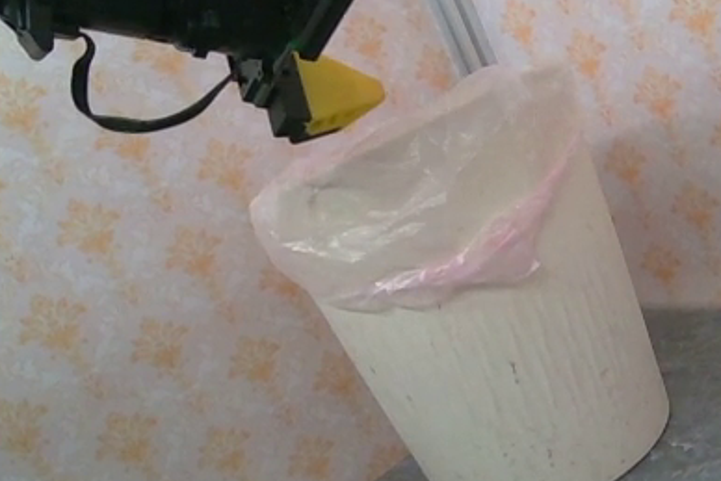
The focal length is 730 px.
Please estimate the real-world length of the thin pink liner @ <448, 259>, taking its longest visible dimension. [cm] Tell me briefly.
Looks like 21.9 cm.
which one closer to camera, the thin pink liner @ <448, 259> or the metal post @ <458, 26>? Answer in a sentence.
I'd say the thin pink liner.
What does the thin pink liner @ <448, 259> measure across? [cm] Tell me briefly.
11.4 cm or so.
